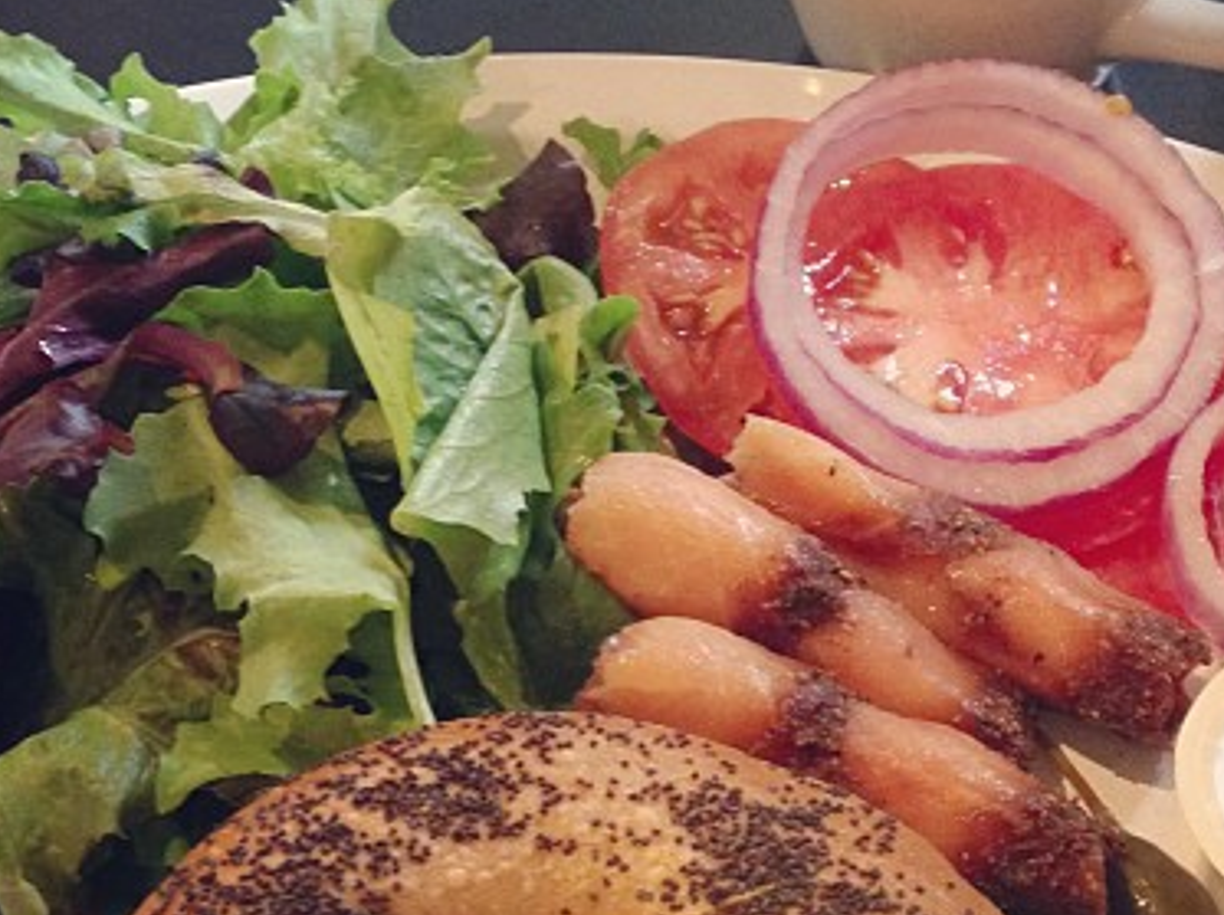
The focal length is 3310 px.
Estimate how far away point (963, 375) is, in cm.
48.8
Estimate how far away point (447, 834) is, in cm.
39.7
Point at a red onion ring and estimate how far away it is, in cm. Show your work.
Position in the image: (1071, 162)
Endpoints: (769, 188), (1215, 365)
Size in pixels = √((1215 - 769)² + (365 - 188)²) = 480 px
Physical size ≈ 6.9 cm
Depth = focal length × physical size / size in pixels = 3310 × 6.9 / 480 = 47.6 cm
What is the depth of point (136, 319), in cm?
45.0
